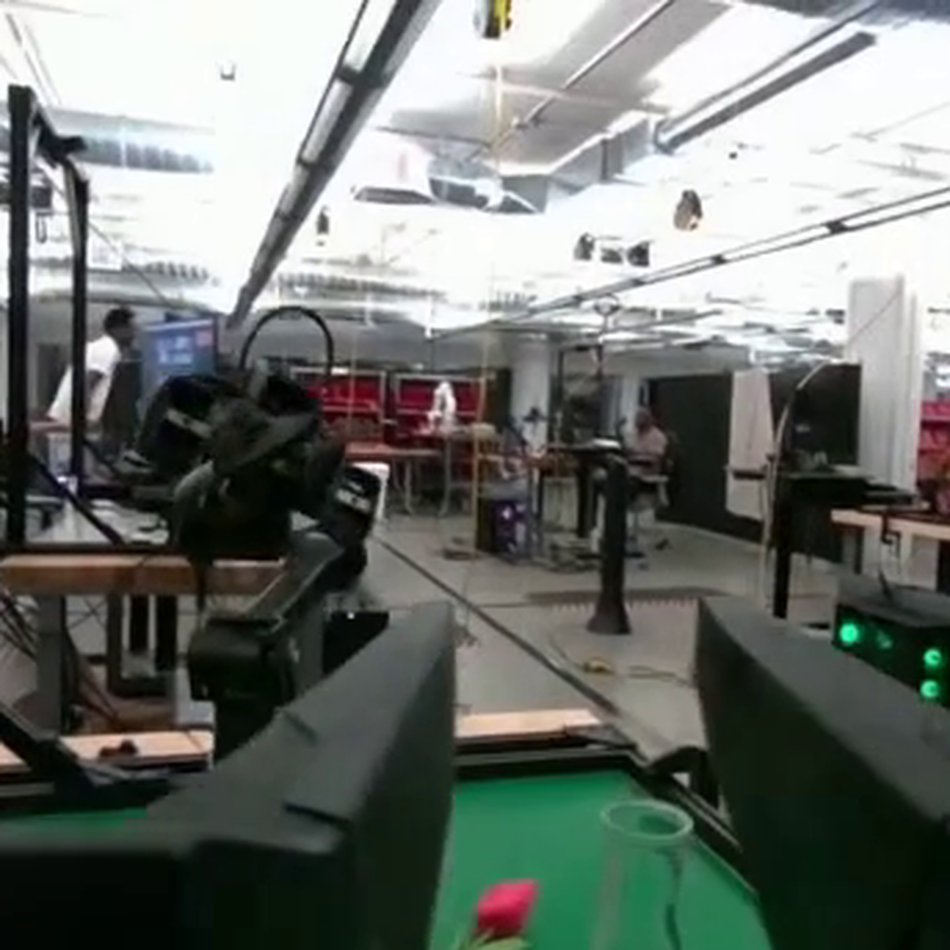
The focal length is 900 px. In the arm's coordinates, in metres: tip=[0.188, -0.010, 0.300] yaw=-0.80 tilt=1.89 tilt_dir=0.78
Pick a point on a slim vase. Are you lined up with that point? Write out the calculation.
Slim vase: pixel (633, 948)
Spot straight below the gripper: below the image
Error right in the image ~ 0.075 m
Error up in the image ~ 0.321 m
Image right, in the arm's axes = (cos(yaw), sin(yaw)) = (cos(-0.80), sin(-0.80)) = (0.697, -0.717)
Image up, in the arm's axes = (-sin(yaw), cos(yaw)) = (0.717, 0.697)
Move = error right * image right + error up * image up = 0.075 * (0.697, -0.717) + 0.321 * (0.717, 0.697) = (0.282, 0.170) m
Goal = tip + move = (0.188, -0.010) + (0.282, 0.170) = (0.470, 0.160) m
Length of the move = sqrt(0.282**2 + 0.170**2) = 0.329 m
Lined up (within 0.02 m)? 0.329 >= 0.02, so no
